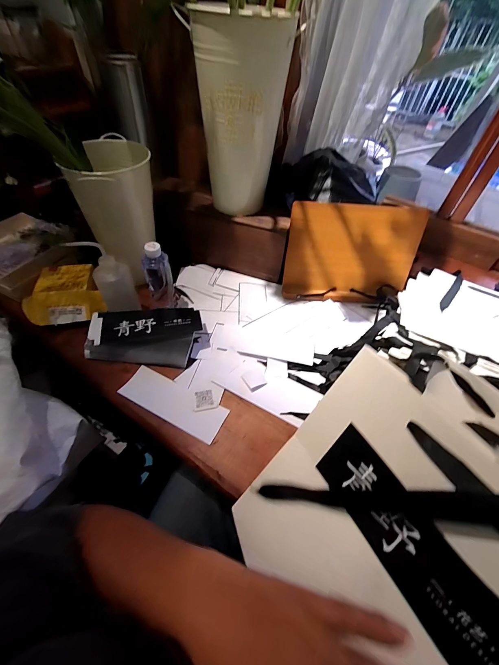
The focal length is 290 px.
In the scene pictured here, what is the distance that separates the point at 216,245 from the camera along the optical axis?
0.777 m

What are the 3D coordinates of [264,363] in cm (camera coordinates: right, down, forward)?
(3.3, 6.6, 62.1)

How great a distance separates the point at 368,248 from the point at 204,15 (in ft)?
1.768

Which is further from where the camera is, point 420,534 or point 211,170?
point 211,170

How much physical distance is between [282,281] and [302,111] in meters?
0.411

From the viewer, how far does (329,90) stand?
2.168 ft

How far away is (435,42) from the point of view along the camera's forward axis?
65.6 cm

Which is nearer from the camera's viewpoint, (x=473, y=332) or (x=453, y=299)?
(x=473, y=332)

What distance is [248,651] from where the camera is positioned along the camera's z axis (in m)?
0.197

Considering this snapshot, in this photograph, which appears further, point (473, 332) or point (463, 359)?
point (473, 332)

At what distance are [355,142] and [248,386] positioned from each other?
2.181 feet

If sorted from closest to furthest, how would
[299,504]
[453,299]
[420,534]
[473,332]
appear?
[420,534]
[299,504]
[473,332]
[453,299]

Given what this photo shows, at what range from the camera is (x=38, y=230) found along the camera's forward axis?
759mm

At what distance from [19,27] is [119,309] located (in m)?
0.781

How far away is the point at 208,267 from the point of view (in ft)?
2.626

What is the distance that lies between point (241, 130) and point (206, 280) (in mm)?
342

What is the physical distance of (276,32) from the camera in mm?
462

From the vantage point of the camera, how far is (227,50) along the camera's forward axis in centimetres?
47.5

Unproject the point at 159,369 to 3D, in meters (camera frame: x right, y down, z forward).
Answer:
(-0.188, 0.077, 0.602)

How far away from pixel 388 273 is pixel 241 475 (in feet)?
1.969

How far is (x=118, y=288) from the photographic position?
0.594 metres

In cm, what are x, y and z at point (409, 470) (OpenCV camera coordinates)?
(13.1, 11.3, 23.6)

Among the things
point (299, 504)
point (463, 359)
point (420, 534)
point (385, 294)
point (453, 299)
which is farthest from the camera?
point (385, 294)
